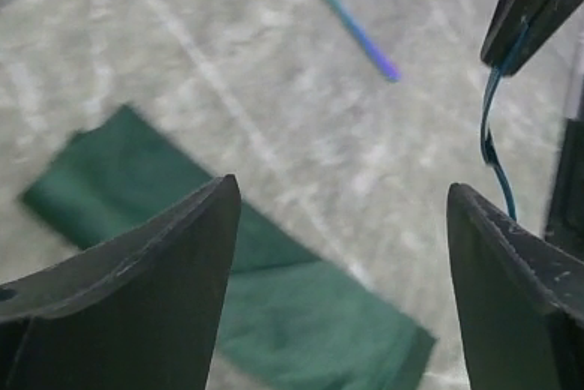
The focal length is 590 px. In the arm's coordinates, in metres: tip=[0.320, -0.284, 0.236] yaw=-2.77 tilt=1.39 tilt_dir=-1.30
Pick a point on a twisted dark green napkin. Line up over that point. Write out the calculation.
Twisted dark green napkin: pixel (303, 327)
Where the gripper would land: (151, 315)
Gap right in the picture ≈ 0.081 m
Gap up in the picture ≈ -0.002 m
Picture right, in the arm's axes = (cos(yaw), sin(yaw)) = (cos(-2.77), sin(-2.77)) = (-0.932, -0.363)
Picture up, in the arm's axes = (-sin(yaw), cos(yaw)) = (0.363, -0.932)
Move = gap right × picture right + gap up × picture up = 0.081 × (-0.932, -0.363) + (-0.002) × (0.363, -0.932) = (-0.076, -0.028) m
New position = tip + move = (0.320, -0.284) + (-0.076, -0.028) = (0.244, -0.312) m
Length of the move = √((-0.076)² + (-0.028)²) = 0.081 m
Lined up to begin with (within 0.02 m)? 0.081 ≥ 0.02, so no
